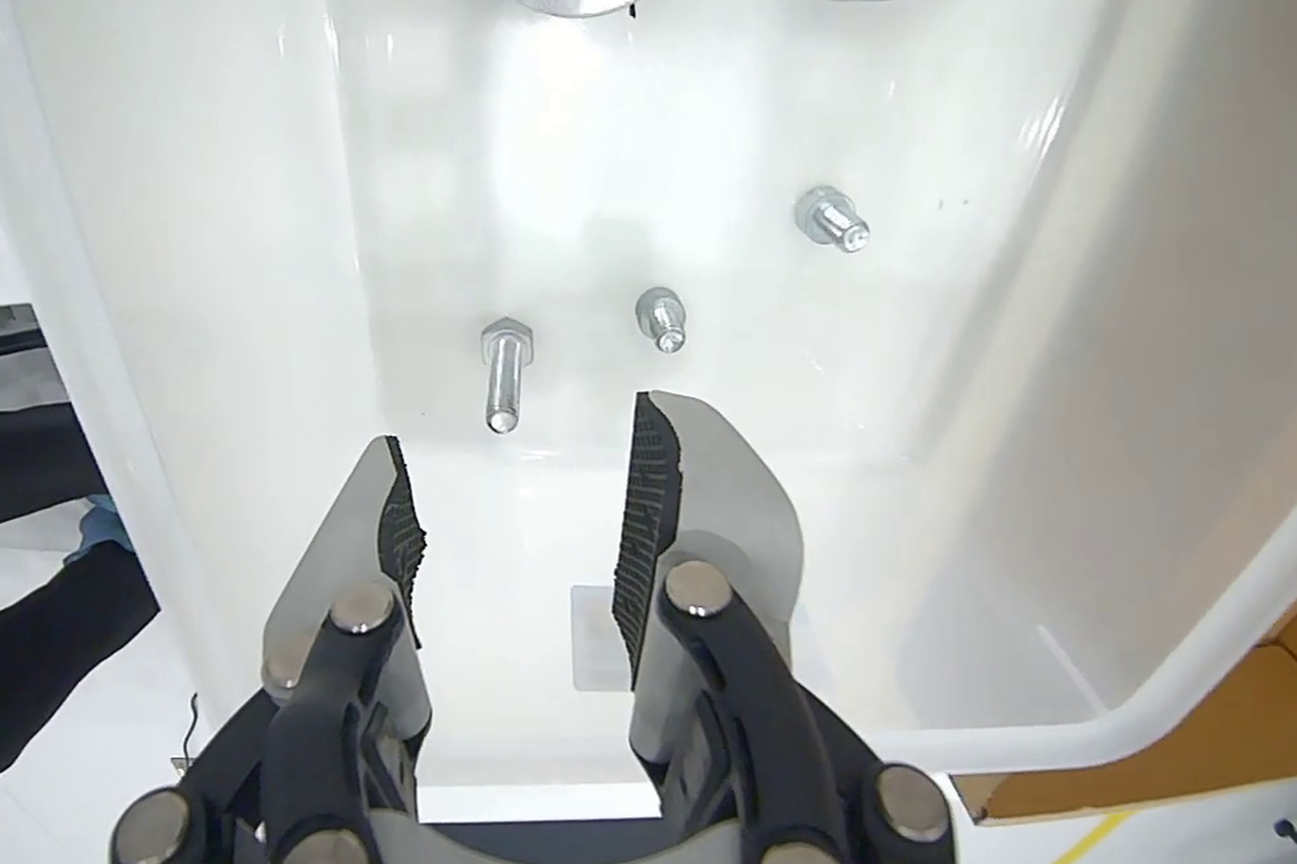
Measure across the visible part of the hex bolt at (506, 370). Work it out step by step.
Real span ≈ 3.1 cm
Edge pixels: (506, 318), (506, 433)
Span in pixels = 433 - 318 = 115 px
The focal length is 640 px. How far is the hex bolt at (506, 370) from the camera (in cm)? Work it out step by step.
Distance = focal length * real span / span in pixels = 640 * 3.1 / 115 = 17.3 cm
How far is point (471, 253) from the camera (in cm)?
16.3
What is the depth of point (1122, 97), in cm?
13.8
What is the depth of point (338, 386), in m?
0.186
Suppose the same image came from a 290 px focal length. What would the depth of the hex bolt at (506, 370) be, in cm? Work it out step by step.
Distance = focal length * real span / span in pixels = 290 * 3.1 / 115 = 7.8 cm
